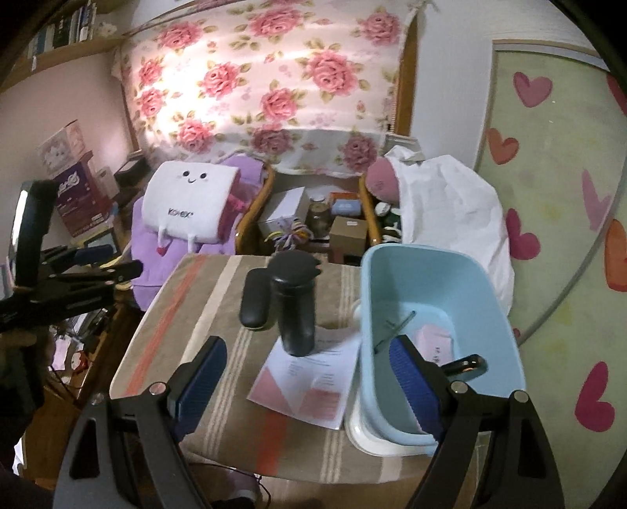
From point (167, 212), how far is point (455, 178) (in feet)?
3.489

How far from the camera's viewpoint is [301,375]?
0.403 m

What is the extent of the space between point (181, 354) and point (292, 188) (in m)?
0.926

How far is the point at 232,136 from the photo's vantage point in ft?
3.143

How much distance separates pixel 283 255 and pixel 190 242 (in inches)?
23.12

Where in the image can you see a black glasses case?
(255, 300)

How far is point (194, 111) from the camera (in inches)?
34.09

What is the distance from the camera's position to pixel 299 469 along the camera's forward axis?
0.283 meters

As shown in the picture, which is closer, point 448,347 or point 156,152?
point 448,347

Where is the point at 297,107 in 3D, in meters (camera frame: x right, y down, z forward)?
(-0.051, -0.698, 0.853)

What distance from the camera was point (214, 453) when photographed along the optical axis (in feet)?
0.964

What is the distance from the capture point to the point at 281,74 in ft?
2.459

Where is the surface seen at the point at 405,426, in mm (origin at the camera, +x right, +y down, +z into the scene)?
(159, 258, 318)

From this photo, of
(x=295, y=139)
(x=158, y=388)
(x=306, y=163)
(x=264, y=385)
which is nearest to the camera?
(x=158, y=388)

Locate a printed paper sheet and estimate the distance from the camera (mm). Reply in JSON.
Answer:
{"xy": [310, 384], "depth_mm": 391}

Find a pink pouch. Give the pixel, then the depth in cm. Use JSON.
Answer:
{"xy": [435, 341], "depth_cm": 39.4}

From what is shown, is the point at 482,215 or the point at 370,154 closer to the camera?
the point at 482,215

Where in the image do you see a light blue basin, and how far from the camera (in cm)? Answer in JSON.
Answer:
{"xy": [435, 313], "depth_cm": 48.2}

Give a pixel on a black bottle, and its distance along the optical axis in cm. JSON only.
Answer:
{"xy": [295, 302], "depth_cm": 32.2}

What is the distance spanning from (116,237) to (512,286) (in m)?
1.579

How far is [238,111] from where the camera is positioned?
2.865 feet

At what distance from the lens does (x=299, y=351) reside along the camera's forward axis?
41.7 cm
